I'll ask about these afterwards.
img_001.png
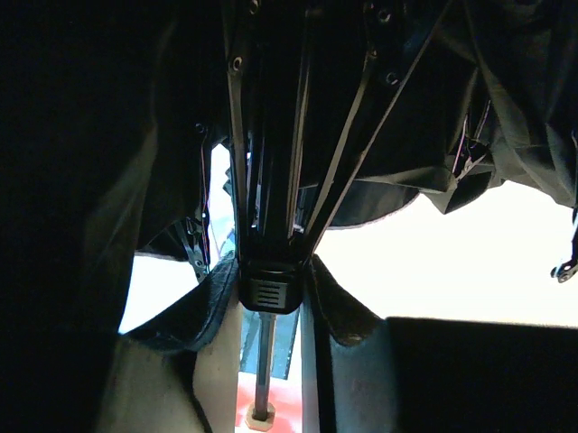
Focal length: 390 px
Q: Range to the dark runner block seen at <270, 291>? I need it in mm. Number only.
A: 128
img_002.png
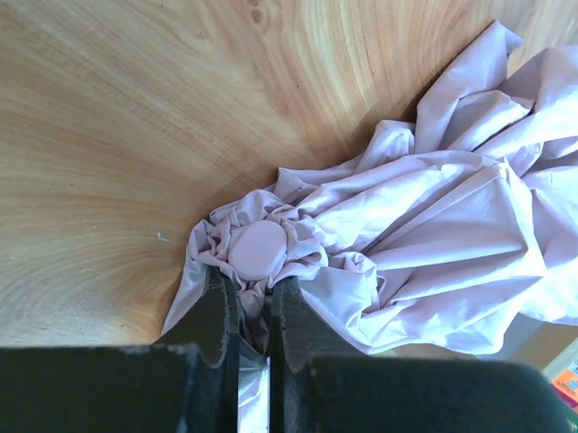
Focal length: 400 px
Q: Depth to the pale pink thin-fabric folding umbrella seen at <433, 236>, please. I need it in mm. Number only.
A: 181
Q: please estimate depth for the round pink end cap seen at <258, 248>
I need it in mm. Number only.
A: 126
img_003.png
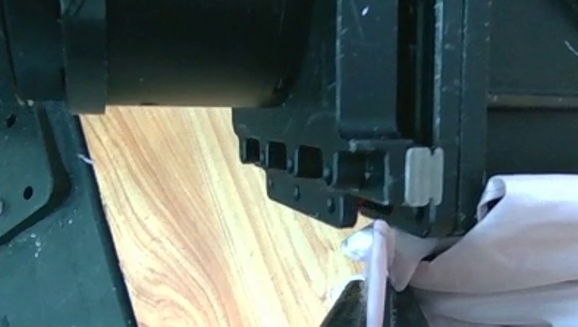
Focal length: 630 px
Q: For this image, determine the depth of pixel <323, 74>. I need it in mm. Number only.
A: 104
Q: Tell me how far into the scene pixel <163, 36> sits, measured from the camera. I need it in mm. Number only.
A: 105
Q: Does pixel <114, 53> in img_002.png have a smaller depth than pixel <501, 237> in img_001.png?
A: yes
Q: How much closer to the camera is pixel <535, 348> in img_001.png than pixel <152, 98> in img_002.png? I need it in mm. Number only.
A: 61
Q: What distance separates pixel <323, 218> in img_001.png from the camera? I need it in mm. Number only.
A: 125
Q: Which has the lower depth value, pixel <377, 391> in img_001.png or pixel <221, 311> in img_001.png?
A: pixel <377, 391> in img_001.png
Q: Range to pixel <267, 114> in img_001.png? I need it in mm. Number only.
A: 112
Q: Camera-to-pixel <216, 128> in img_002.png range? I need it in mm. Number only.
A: 119
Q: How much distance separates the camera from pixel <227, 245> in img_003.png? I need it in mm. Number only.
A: 245
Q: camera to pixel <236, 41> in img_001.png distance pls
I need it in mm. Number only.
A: 104
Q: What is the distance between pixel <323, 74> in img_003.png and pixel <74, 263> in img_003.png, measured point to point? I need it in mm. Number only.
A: 210
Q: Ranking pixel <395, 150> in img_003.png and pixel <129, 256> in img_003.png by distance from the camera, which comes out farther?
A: pixel <129, 256> in img_003.png
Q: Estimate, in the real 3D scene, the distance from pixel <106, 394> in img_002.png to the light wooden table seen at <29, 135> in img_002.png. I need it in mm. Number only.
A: 69
